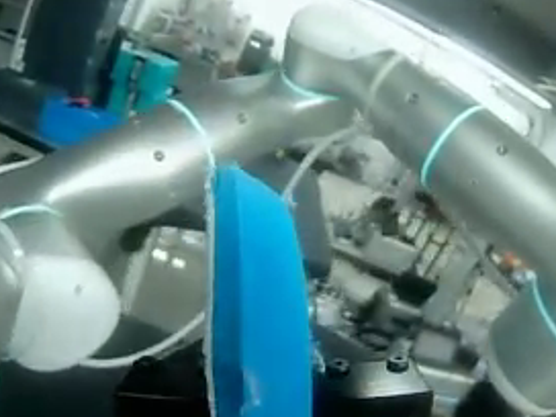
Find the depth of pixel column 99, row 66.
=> I'd say 1.79 metres.
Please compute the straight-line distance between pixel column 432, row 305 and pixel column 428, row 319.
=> Straight line: 0.08 metres.
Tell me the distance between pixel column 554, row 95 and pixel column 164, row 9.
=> The distance is about 5.60 metres.
